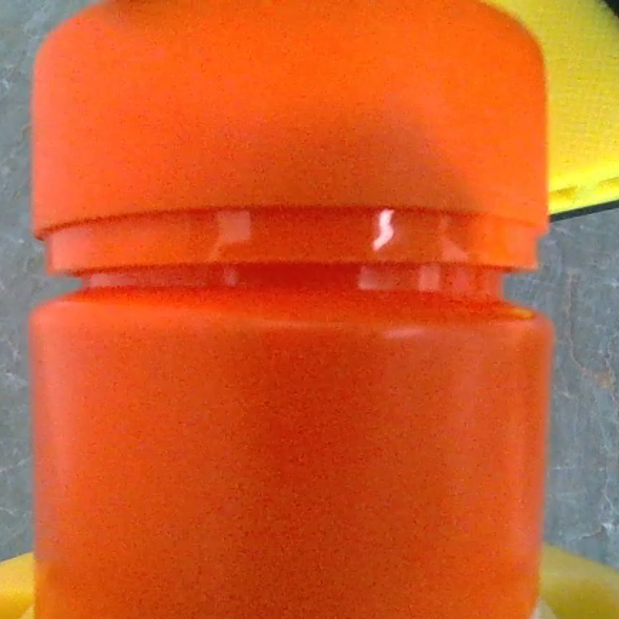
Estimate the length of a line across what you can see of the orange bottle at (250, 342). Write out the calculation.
Actual size ≈ 5.4 cm
Opposite edges: (32, 342), (551, 342)
Size in pixels = 551 - 32 = 519 px
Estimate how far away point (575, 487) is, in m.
0.27
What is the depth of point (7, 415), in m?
0.29
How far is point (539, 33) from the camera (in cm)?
9.2
